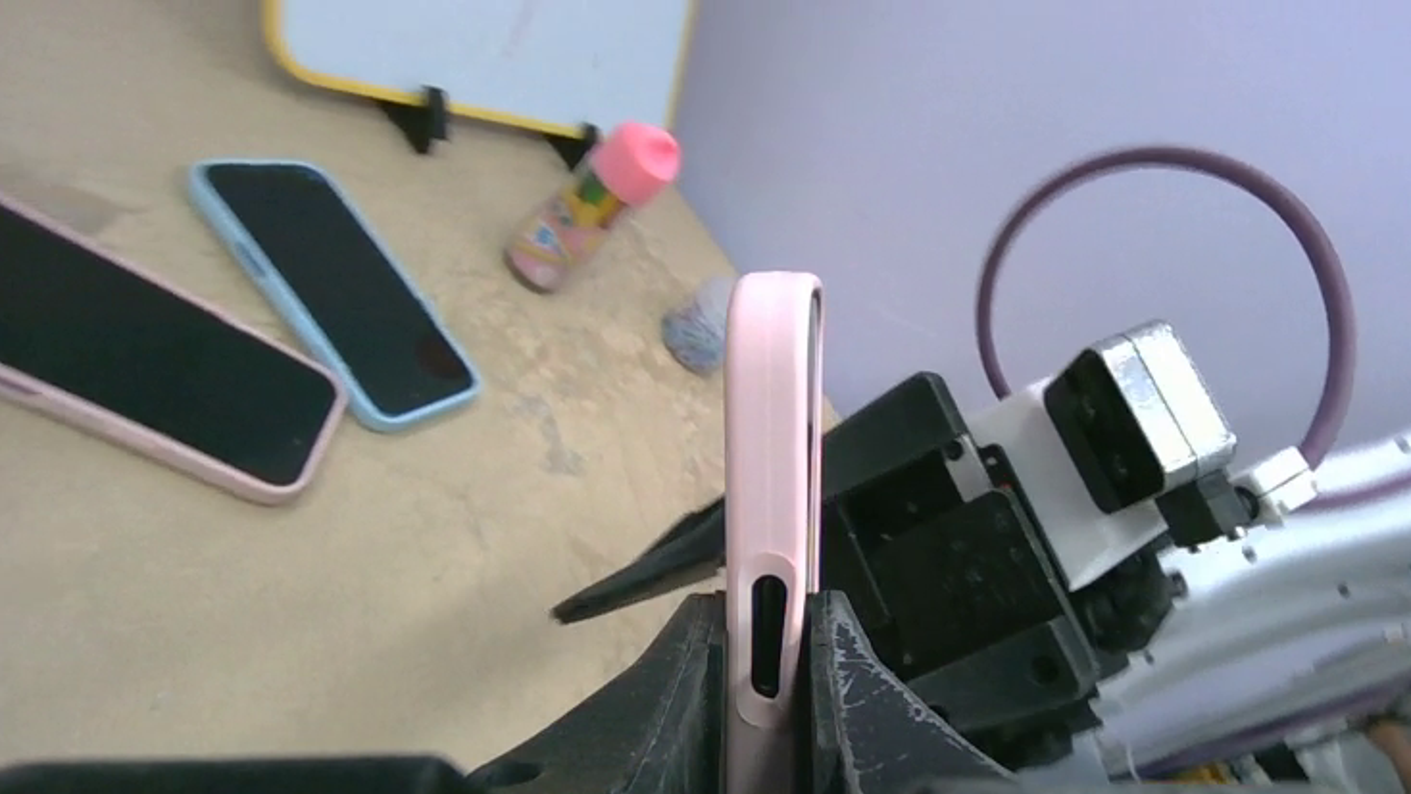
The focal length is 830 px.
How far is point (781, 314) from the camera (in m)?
0.115
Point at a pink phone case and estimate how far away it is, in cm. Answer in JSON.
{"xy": [771, 356], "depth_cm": 11.5}
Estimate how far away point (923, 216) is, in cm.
73.7
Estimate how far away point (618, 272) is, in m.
0.627
